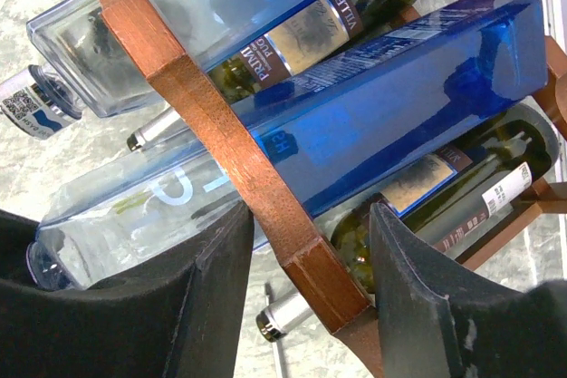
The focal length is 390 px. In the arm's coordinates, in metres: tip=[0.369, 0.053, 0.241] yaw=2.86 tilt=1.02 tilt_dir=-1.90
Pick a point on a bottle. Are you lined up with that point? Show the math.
Bottle: at (347, 121)
Going straight down, the gripper lands at: (311, 210)
Error right in the picture ≈ 0.017 m
Error up in the picture ≈ 0.042 m
Picture right, in the arm's axes = (cos(yaw), sin(yaw)) = (cos(2.86), sin(2.86)) = (-0.961, 0.278)
Picture up, in the arm's axes = (-sin(yaw), cos(yaw)) = (-0.278, -0.961)
Move = error right * picture right + error up * picture up = 0.017 * (-0.961, 0.278) + 0.042 * (-0.278, -0.961) = (-0.028, -0.036) m
Target = tip + move = (0.369, 0.053) + (-0.028, -0.036) = (0.341, 0.017) m
Distance to move = sqrt((-0.028)^2 + (-0.036)^2) = 0.046 m
Lined up (within 0.02 m)? 0.046 >= 0.02, so no
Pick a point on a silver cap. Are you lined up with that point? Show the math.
Silver cap: at (38, 117)
Going straight down, the gripper lands at: (311, 210)
Error right in the picture ≈ -0.135 m
Error up in the picture ≈ 0.046 m
Picture right, in the arm's axes = (cos(yaw), sin(yaw)) = (cos(2.86), sin(2.86)) = (-0.961, 0.278)
Picture up, in the arm's axes = (-sin(yaw), cos(yaw)) = (-0.278, -0.961)
Move = error right * picture right + error up * picture up = -0.135 * (-0.961, 0.278) + 0.046 * (-0.278, -0.961) = (0.117, -0.082) m
Target = tip + move = (0.369, 0.053) + (0.117, -0.082) = (0.486, -0.029) m
Distance to move = sqrt(0.117^2 + (-0.082)^2) = 0.143 m
Lined up (within 0.02 m)? 0.143 >= 0.02, so no
